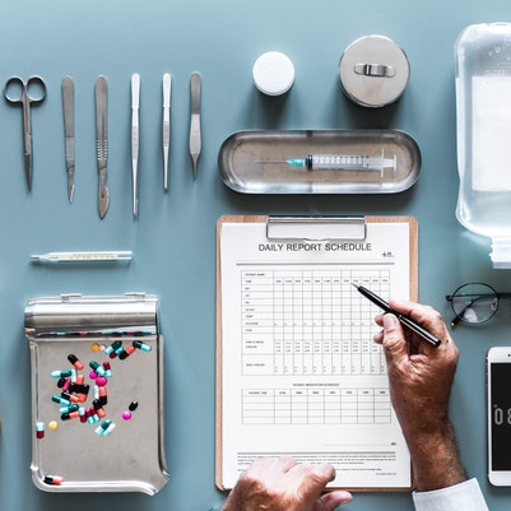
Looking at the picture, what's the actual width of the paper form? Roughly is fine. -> Looks like 0.2 m.
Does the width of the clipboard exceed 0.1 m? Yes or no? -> yes
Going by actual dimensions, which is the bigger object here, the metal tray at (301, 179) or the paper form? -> The paper form, I'd say.
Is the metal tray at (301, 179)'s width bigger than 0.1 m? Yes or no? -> no
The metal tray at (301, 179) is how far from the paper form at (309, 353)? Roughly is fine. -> Around 0.2 m, point to point.
